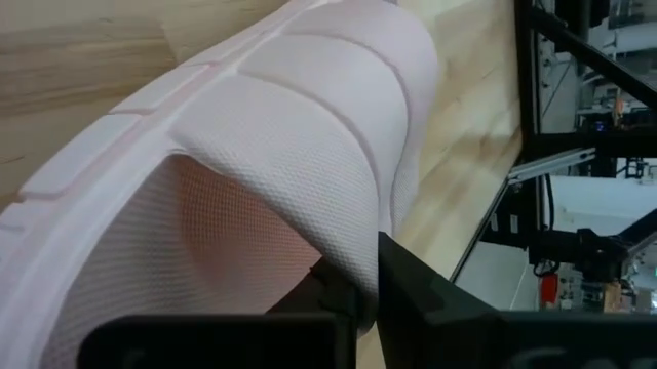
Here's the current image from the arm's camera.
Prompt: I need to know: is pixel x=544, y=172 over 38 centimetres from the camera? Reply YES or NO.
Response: YES

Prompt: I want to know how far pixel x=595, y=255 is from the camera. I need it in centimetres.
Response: 64.5 centimetres.

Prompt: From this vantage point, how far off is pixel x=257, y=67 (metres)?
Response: Its depth is about 0.093 metres.

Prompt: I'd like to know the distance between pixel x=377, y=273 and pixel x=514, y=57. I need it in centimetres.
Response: Roughly 63.3 centimetres in a straight line.

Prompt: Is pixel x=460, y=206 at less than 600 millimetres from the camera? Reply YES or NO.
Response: YES

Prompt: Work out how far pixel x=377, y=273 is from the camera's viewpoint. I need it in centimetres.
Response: 8.1 centimetres.

